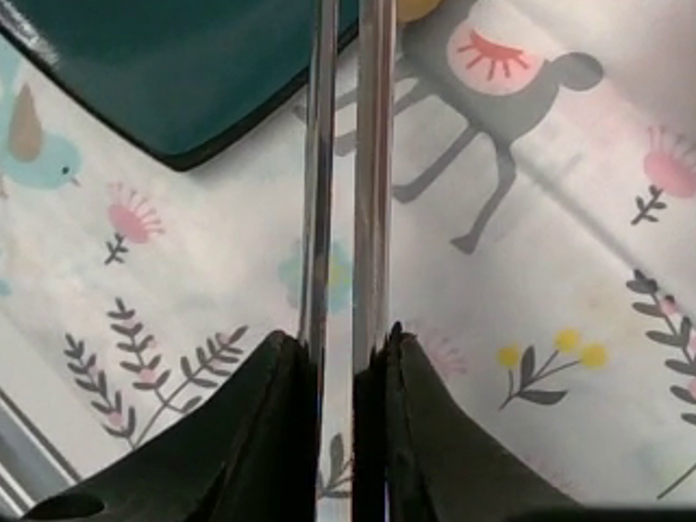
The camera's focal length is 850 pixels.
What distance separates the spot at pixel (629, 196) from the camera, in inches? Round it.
Approximately 10in.
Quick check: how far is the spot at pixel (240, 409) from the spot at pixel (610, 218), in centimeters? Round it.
I get 18cm.
